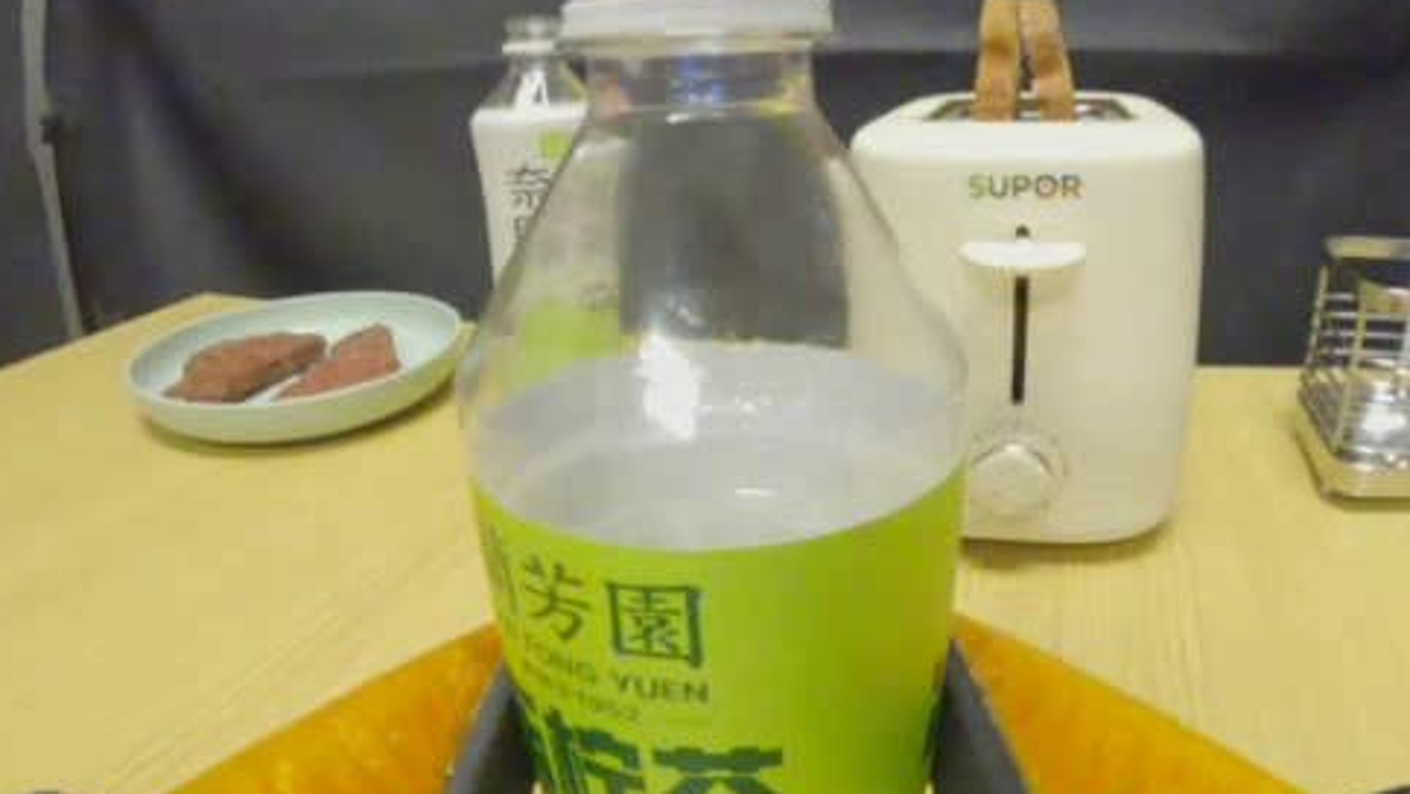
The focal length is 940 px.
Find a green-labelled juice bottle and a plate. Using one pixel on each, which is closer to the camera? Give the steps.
Green-labelled juice bottle: at (705, 383), depth ≈ 9.4 cm
Plate: at (264, 421), depth ≈ 39.5 cm
Compare the depths: 9.4 < 39.5
Answer: green-labelled juice bottle
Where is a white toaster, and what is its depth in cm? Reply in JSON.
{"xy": [1043, 208], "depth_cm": 29.5}
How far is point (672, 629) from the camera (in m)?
0.091
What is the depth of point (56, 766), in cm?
17.0
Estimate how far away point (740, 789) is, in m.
0.094
